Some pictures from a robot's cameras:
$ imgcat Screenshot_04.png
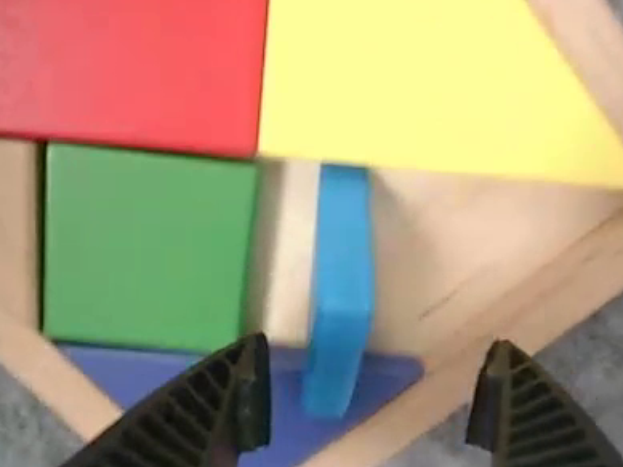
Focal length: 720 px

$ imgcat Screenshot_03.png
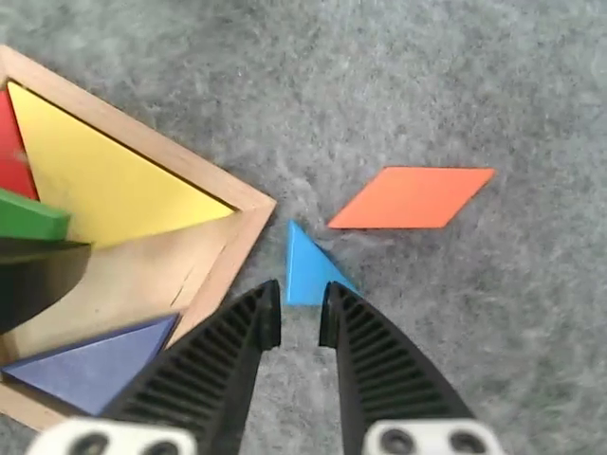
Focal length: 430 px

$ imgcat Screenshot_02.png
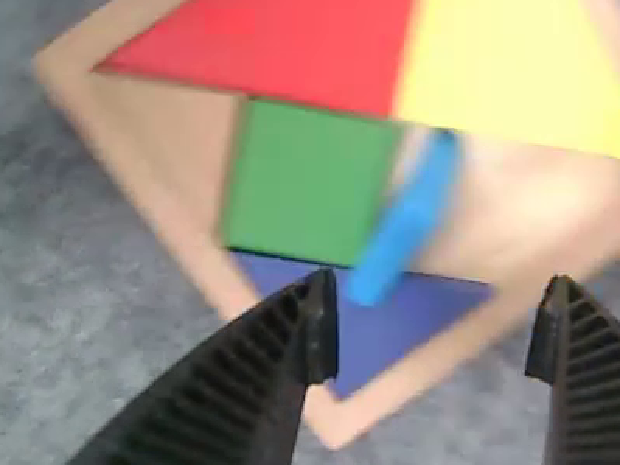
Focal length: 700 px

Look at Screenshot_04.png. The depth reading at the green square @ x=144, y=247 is 5.0 in.
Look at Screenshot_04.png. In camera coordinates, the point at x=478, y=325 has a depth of 5.4 in.
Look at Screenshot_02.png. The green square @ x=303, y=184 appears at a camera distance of 6.6 in.
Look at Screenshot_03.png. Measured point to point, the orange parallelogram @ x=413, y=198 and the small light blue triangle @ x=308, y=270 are 2.1 in apart.
